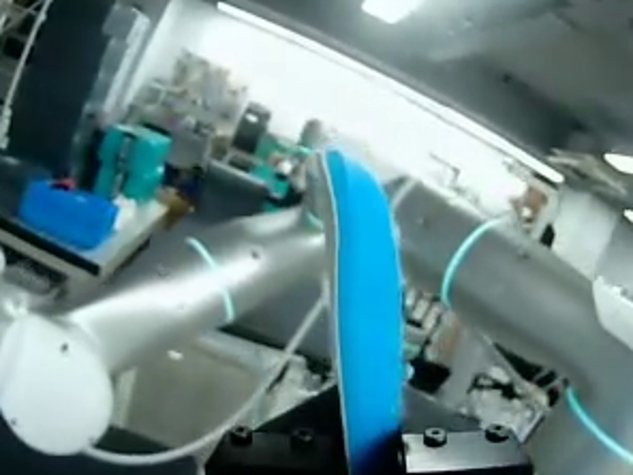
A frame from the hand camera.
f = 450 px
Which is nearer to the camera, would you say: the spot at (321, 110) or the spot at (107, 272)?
The spot at (107, 272).
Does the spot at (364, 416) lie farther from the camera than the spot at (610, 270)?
No.
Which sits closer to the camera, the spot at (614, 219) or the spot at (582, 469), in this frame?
The spot at (582, 469).
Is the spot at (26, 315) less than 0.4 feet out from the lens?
No.
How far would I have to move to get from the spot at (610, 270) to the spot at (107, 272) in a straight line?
~16.7 feet.
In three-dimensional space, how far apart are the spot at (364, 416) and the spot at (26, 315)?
~0.9 feet.
